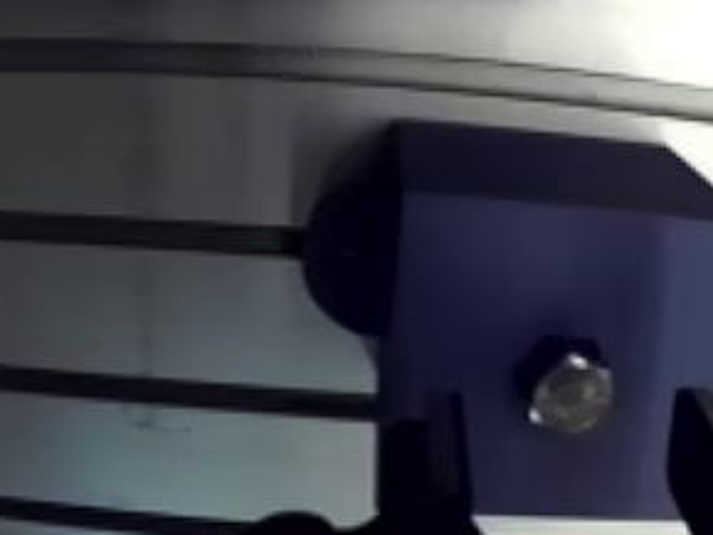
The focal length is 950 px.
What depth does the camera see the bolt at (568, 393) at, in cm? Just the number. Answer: 18.8
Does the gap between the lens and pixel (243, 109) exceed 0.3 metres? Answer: nope
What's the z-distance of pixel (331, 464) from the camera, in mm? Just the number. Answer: 288
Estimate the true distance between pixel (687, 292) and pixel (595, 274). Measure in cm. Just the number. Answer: 2.0
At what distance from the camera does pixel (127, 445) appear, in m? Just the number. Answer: 0.288
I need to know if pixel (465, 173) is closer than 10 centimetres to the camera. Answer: nope
